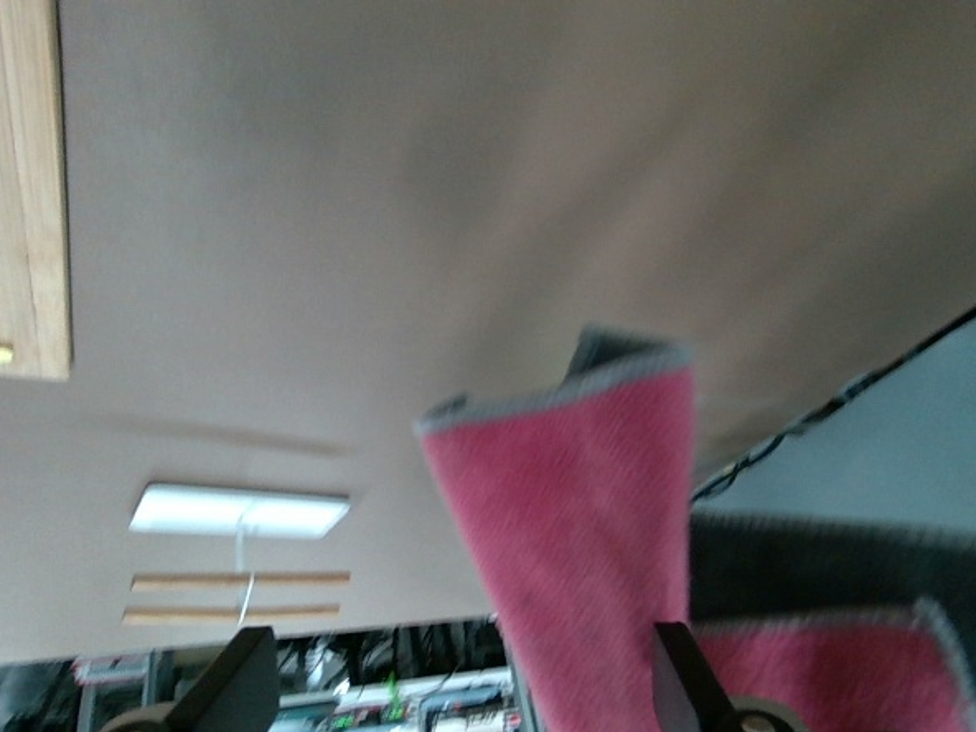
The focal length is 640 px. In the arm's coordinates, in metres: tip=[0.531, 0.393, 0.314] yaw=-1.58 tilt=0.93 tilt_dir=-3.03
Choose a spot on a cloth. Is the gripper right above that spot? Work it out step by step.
Cloth: pixel (579, 546)
Going straight down, the gripper lands at: (454, 545)
Gap right in the picture ≈ 0.032 m
Gap up in the picture ≈ 0.007 m
Picture right, in the arm's axes = (cos(yaw), sin(yaw)) = (cos(-1.58), sin(-1.58)) = (-0.009, -1.000)
Picture up, in the arm's axes = (-sin(yaw), cos(yaw)) = (1.000, -0.009)
Move = gap right × picture right + gap up × picture up = 0.032 × (-0.009, -1.000) + 0.007 × (1.000, -0.009) = (0.007, -0.032) m
Goal = tip + move = (0.531, 0.393) + (0.007, -0.032) = (0.538, 0.361) m
Distance to move = √(0.007² + (-0.032)²) = 0.033 m
Lined up (within 0.02 m)? 0.033 ≥ 0.02, so no
